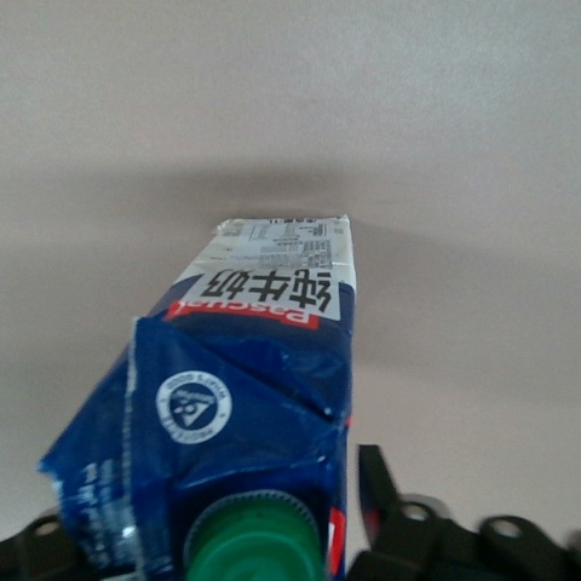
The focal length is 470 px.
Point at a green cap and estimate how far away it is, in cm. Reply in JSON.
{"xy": [257, 552], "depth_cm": 9.0}
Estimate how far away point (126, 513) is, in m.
0.092
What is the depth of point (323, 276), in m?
0.166
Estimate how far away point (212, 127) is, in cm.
25.6
